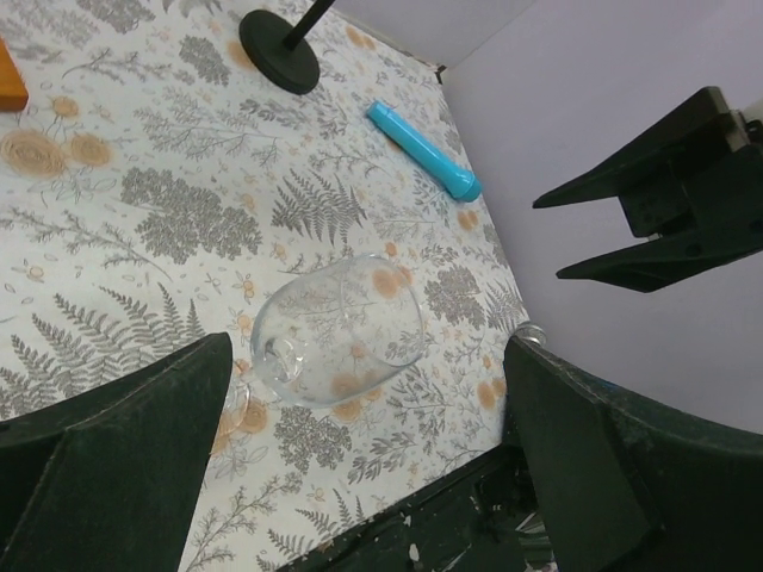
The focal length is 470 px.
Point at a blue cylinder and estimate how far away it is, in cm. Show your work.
Pixel: (423, 149)
Opposite edges: (373, 102), (476, 198)
Size in pixels = sqrt((476 - 373)^2 + (198 - 102)^2) = 141 px
True size: about 23.3 cm
Distance from the camera = focal length * true size / size in pixels = 470 * 23.3 / 141 = 77.7 cm
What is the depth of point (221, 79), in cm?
50.6
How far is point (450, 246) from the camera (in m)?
0.731
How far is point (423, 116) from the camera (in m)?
0.842
